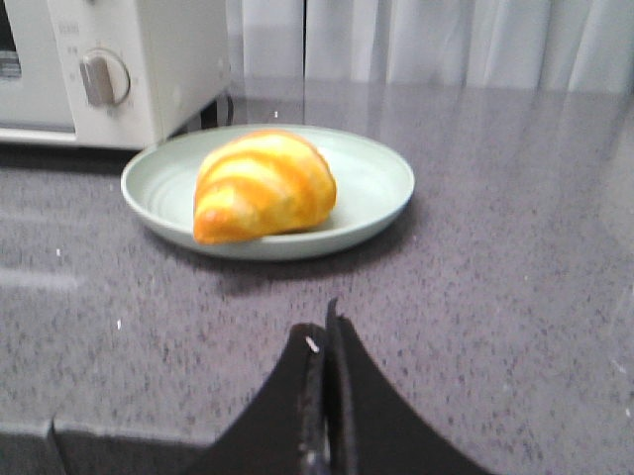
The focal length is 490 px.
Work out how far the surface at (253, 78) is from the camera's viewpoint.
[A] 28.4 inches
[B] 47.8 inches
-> A
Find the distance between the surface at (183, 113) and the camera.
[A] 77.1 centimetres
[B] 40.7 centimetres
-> B
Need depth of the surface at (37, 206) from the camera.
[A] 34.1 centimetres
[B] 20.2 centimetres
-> A
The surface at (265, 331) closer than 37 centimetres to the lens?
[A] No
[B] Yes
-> B
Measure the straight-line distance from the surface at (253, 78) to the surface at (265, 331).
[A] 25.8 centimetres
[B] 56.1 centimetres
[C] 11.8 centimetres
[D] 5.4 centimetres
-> B
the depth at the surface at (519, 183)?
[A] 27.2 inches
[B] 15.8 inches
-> B
